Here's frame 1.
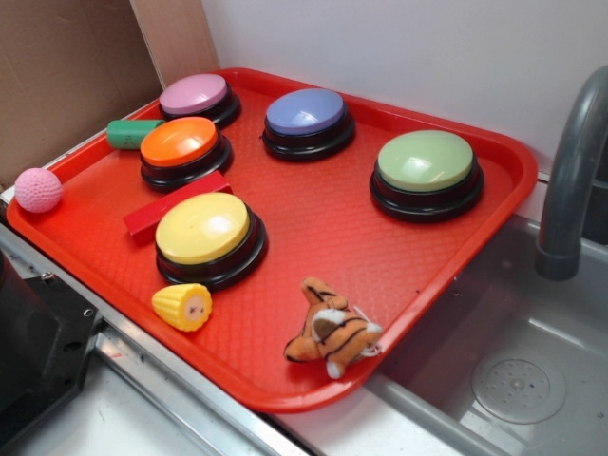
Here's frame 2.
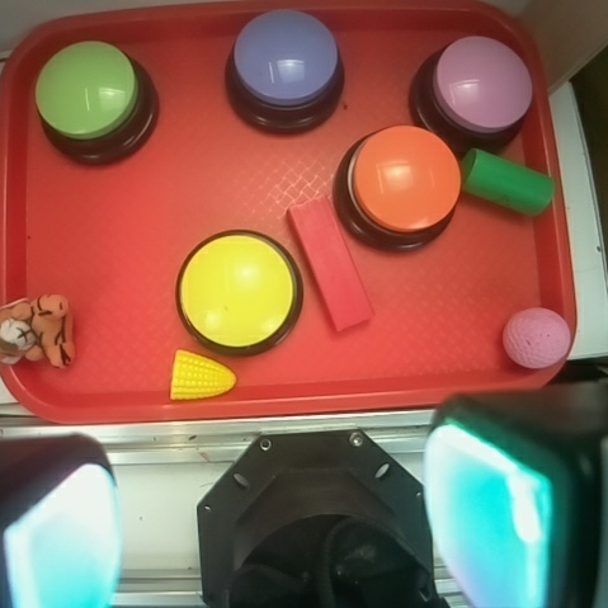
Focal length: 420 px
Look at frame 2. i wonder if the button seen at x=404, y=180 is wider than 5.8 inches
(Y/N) N
